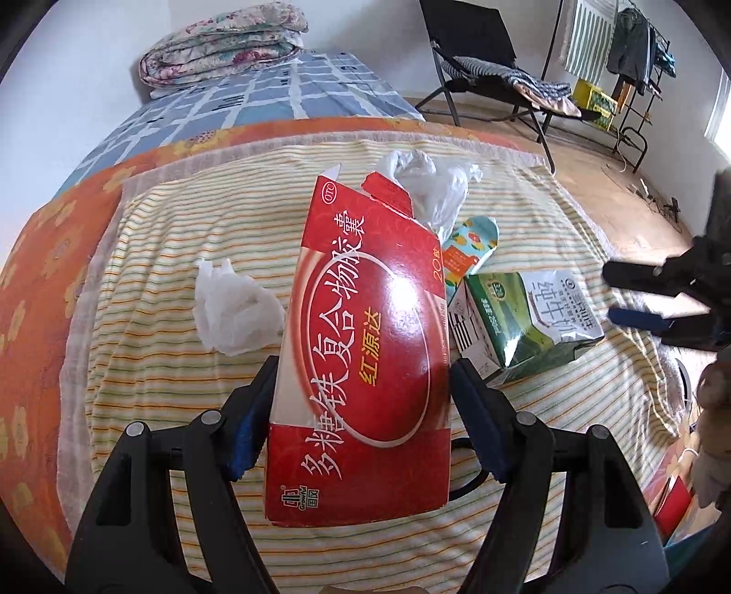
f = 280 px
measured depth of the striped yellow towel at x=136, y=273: 7.3 in
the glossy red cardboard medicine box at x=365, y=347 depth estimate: 3.8 in
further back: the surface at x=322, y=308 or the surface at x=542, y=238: the surface at x=542, y=238
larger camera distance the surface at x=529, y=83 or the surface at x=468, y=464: the surface at x=529, y=83
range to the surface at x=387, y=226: 4.8 in
